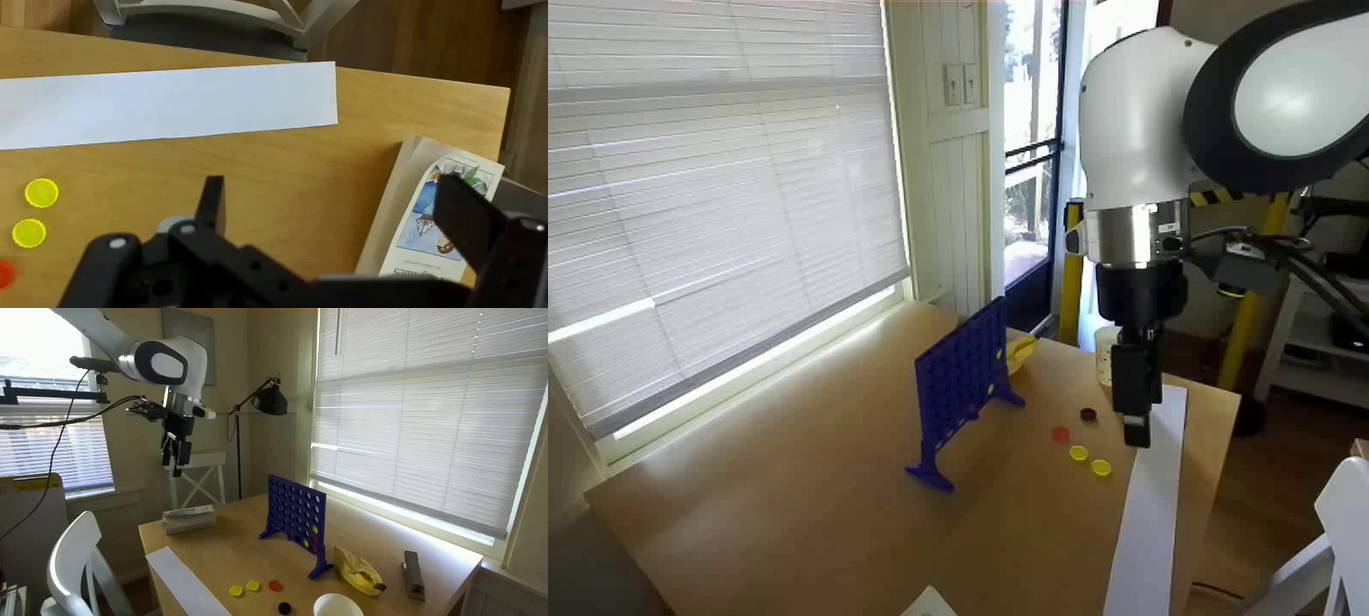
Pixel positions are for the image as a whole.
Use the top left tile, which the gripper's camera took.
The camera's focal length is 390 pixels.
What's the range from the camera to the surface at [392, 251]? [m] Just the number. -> 0.459
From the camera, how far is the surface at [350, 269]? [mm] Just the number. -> 517
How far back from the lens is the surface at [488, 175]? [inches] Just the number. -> 18.7
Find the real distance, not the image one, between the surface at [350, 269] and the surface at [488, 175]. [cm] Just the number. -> 20.3
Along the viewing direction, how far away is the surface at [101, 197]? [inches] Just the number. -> 17.1
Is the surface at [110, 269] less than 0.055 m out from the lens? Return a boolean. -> False
